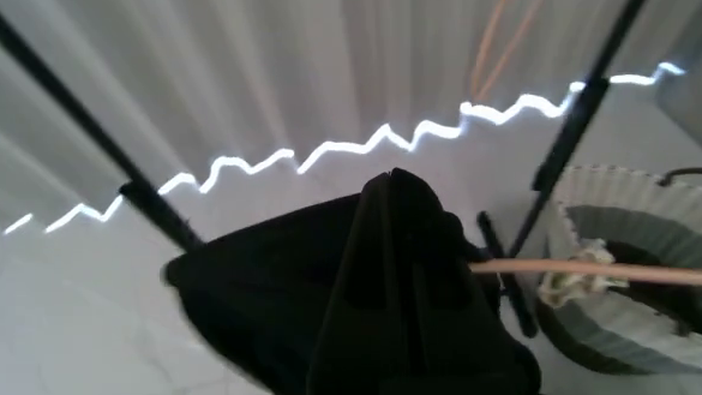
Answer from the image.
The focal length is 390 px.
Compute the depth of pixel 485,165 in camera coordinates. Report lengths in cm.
Approx. 139.1cm
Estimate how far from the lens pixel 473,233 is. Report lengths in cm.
Approx. 125.7cm
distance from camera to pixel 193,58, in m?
Approx. 1.058m
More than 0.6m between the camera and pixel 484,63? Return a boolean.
True
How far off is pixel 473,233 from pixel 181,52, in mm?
Approx. 1005mm
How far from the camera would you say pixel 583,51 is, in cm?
Approx. 133.7cm
